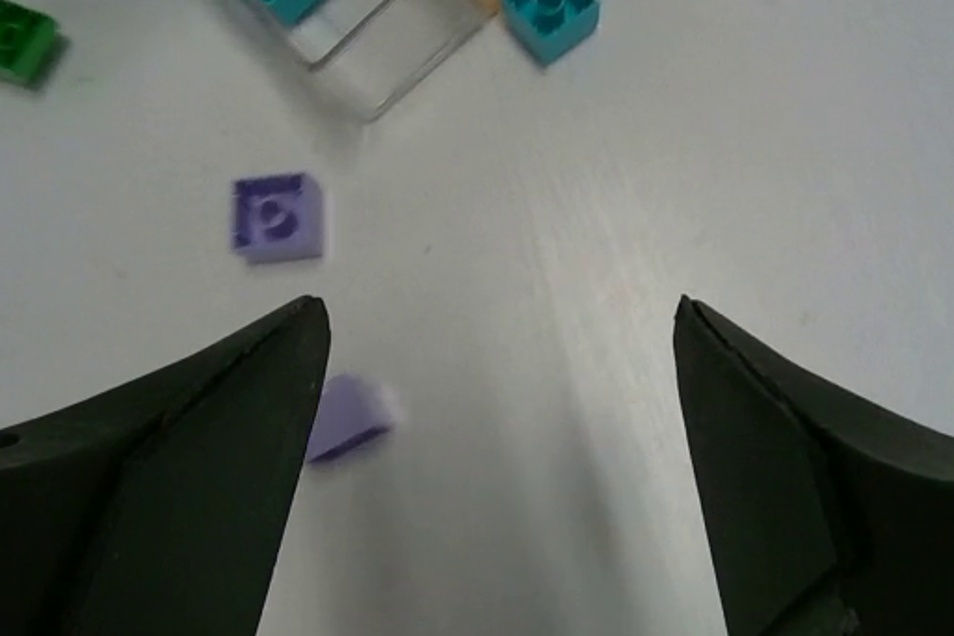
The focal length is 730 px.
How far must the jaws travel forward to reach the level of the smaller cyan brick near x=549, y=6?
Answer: around 20 centimetres
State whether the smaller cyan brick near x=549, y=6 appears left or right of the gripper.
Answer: right
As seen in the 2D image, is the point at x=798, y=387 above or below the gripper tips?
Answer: below
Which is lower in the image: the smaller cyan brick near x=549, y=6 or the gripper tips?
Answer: the gripper tips
